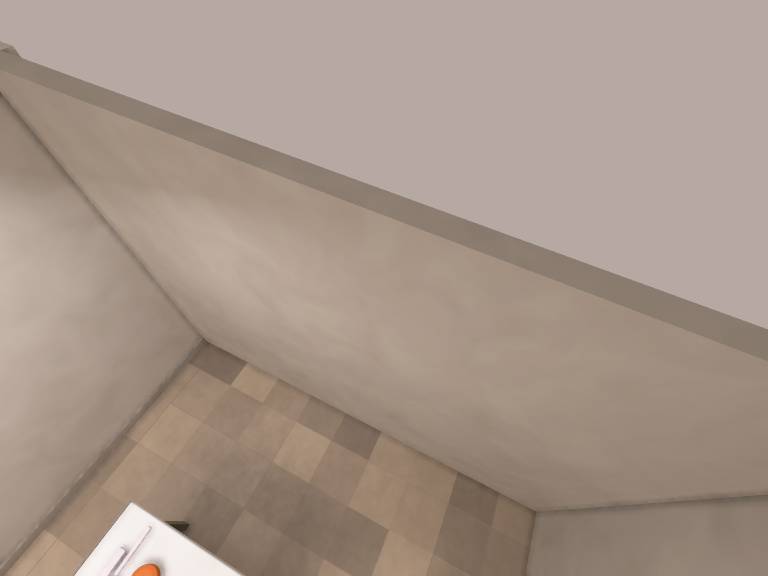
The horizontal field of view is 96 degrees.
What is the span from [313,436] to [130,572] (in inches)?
53.12

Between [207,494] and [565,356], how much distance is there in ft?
9.229

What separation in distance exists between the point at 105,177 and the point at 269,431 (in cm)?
219.4

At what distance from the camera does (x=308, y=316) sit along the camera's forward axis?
177.1 centimetres

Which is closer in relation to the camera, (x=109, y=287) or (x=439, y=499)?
(x=109, y=287)

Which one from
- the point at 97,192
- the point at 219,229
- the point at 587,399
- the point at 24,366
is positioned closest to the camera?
the point at 587,399

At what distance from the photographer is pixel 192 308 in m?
2.658

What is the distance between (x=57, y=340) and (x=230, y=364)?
134.4cm

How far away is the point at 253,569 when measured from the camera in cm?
239.5

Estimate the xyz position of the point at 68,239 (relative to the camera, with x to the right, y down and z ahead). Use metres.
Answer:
(-1.723, -0.265, 1.876)

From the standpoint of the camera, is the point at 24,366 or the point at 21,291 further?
the point at 24,366

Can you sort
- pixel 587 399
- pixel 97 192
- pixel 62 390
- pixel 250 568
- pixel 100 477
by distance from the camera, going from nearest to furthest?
pixel 587 399, pixel 97 192, pixel 62 390, pixel 250 568, pixel 100 477

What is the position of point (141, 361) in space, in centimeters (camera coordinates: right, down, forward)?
(-190.3, 57.7, 269.5)

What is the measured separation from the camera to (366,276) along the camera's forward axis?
1.255m

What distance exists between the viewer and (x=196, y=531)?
8.184 ft

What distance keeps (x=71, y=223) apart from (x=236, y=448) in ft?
6.501

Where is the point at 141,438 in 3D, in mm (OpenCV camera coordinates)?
(-1988, 1234, 2816)

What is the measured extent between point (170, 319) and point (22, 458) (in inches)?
45.55

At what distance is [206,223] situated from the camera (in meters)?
1.495

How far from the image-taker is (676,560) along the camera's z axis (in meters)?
1.398

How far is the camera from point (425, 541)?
254.6 cm

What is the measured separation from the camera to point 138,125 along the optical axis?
1174 mm

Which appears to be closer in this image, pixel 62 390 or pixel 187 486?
pixel 62 390
